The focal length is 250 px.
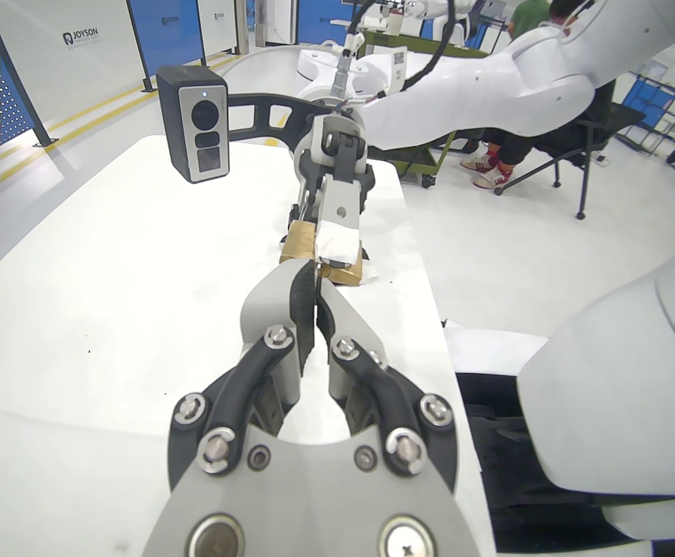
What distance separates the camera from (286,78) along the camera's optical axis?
3.527 m

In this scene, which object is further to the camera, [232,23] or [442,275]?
[232,23]

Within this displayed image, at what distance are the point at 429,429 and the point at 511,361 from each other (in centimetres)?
67.2

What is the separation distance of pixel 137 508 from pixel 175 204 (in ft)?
1.302

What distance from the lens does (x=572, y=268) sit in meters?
1.484

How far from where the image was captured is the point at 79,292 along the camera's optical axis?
28.8 cm

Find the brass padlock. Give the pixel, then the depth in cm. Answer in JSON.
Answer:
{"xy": [296, 243], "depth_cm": 13.8}

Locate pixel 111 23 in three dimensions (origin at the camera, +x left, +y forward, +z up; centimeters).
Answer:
(189.7, 197.9, 234.8)

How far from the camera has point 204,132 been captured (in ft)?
0.526

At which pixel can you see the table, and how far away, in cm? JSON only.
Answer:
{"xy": [131, 275], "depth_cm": 31.2}

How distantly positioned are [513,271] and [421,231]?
0.557 meters

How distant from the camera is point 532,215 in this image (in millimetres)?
1836

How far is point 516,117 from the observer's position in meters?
0.313

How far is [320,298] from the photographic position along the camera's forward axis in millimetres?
113

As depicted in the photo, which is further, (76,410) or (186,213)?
(186,213)

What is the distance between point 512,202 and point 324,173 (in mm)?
2420

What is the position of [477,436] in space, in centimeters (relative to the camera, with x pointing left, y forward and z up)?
(-35.2, 53.9, -34.4)

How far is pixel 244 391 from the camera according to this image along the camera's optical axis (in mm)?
70

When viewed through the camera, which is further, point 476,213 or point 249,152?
point 476,213
